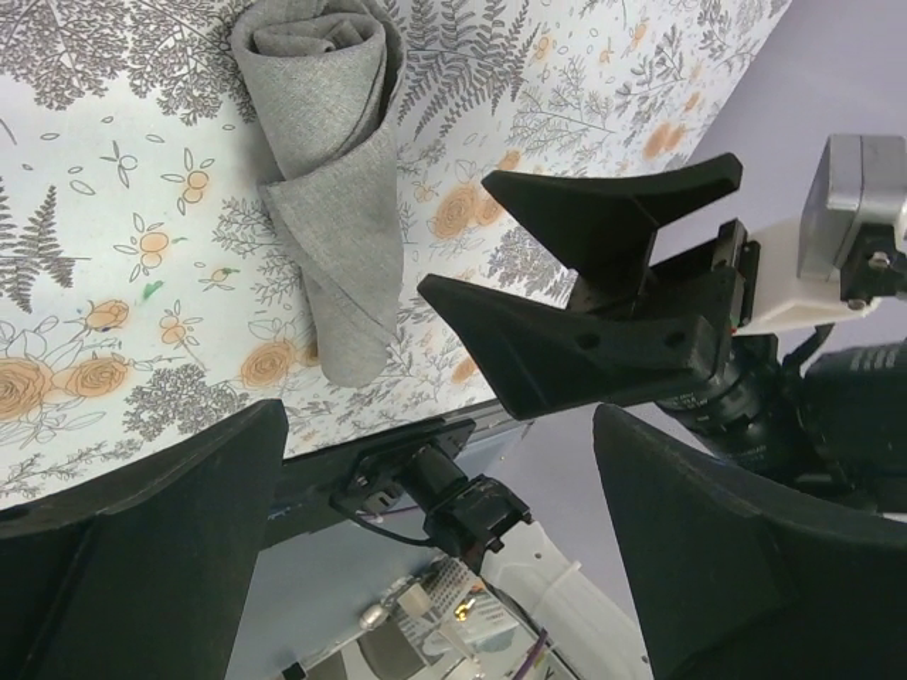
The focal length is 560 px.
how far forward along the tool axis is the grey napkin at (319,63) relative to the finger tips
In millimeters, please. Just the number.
140
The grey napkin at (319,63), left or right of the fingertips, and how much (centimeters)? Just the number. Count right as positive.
-4.7
